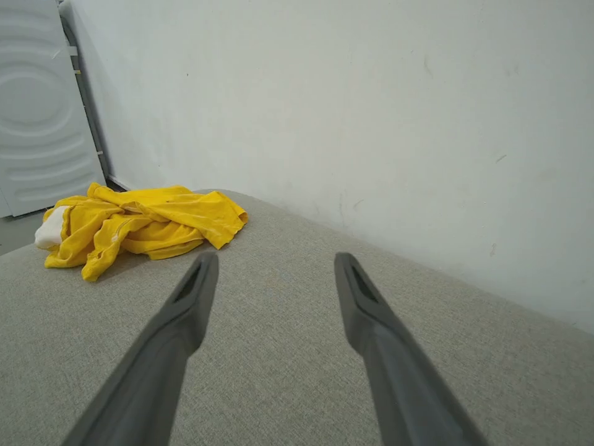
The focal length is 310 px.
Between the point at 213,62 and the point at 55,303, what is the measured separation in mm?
636

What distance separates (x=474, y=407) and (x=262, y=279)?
21.3 cm

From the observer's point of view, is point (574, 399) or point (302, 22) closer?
point (574, 399)

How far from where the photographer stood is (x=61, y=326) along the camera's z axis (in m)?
0.278

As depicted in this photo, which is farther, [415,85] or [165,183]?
[165,183]

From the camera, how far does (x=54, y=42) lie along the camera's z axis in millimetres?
1193

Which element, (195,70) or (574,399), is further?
(195,70)

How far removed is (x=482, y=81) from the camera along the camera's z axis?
0.389m

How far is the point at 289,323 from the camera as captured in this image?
28.1cm

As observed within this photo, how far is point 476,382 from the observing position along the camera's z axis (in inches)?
9.43

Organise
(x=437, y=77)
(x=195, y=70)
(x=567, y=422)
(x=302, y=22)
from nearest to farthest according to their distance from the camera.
(x=567, y=422)
(x=437, y=77)
(x=302, y=22)
(x=195, y=70)

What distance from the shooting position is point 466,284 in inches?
14.76

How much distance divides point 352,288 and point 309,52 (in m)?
0.554

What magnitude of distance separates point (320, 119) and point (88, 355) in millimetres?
499

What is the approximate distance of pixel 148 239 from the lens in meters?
0.375

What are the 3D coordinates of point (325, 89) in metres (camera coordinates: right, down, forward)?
(0.049, -0.236, 0.545)

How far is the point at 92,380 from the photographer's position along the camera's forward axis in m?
0.229

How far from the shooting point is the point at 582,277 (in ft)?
1.278

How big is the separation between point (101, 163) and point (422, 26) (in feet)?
5.382

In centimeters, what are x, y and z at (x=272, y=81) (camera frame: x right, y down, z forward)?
(-5.1, -28.9, 62.1)

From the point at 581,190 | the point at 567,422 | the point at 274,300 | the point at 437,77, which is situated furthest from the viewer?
the point at 437,77

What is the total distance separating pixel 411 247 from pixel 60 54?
5.215 feet

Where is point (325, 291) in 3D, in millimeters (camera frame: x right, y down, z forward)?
(29, 72, 328)
